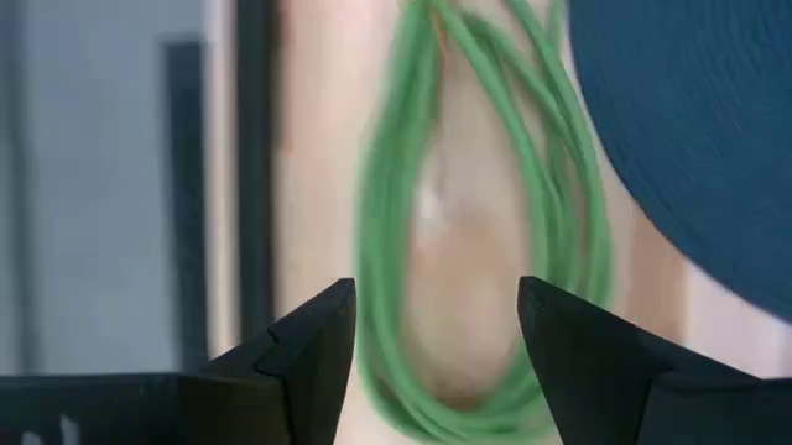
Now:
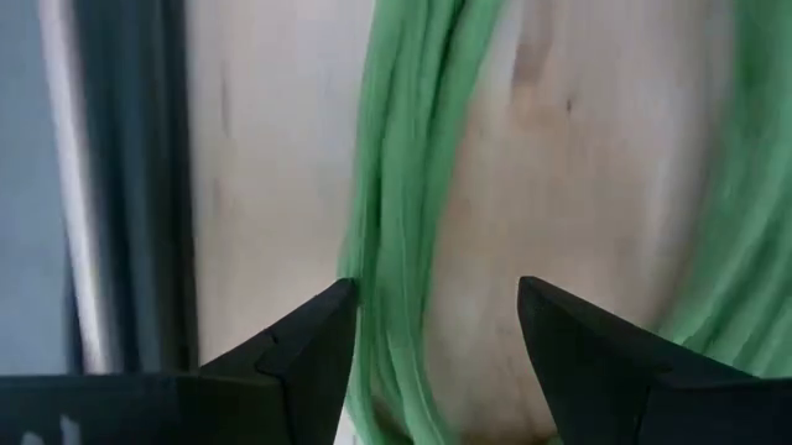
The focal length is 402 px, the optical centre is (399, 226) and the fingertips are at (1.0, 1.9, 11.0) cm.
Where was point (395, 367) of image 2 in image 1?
[384, 349]
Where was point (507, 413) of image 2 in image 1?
[458, 381]
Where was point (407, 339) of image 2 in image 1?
[393, 330]
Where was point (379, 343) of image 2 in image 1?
[374, 329]
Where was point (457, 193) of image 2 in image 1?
[412, 250]
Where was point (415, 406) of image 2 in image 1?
[400, 372]
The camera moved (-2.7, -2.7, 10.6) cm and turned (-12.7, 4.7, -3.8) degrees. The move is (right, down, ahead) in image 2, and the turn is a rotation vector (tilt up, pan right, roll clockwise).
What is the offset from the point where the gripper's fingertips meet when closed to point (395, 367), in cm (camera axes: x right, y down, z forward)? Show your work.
In image 1: (384, 349)
Lens distortion: small
Corrected for the turn = (384, 349) rotated by (12.7, -4.7, 3.8) degrees = (347, 255)
Parallax in y = 255 - 367 = -112 px
Pixels from centre = 255 - 226 = 29 px
Depth = (focal length × move down - pixels from centre × move ahead) / parallax = (402 × (-2.7) - 29 × 10.6) / (-112) = (-1085.4 - 307.4) / (-112) = -1392.8 / (-112) = 12.4 cm
Right of the camera = (x - centre x) × depth / focal length = (395 - 399) × 12.4 / 402 = -0.1 cm
Down from the camera = (y - centre y) × depth / focal length = (367 - 226) × 12.4 / 402 = 4.3 cm
Offset = (right, down, depth) - fingertips = (-0.1, 4.3, 12.4) - (1.0, 1.9, 11.0) = (-1.1, 2.4, 1.4) cm
Is that point where the fingertips would close? no
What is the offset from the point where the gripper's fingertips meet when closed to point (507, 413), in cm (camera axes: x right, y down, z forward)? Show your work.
In image 1: (458, 381)
Lens distortion: small
Corrected for the turn = (458, 381) rotated by (12.7, -4.7, 3.8) degrees = (415, 287)
Parallax in y = 287 - 413 = -126 px
Pixels from centre = 287 - 226 = 61 px
Depth = (focal length × move down - pixels from centre × move ahead) / parallax = (402 × (-2.7) - 61 × 10.6) / (-126) = (-1085.4 - 646.6) / (-126) = -1732 / (-126) = 13.7 cm
Right of the camera = (x - centre x) × depth / focal length = (507 - 399) × 13.7 / 402 = 3.7 cm
Down from the camera = (y - centre y) × depth / focal length = (413 - 226) × 13.7 / 402 = 6.4 cm
Offset = (right, down, depth) - fingertips = (3.7, 6.4, 13.7) - (1.0, 1.9, 11.0) = (2.7, 4.5, 2.7) cm
Is that point where the fingertips would close? no
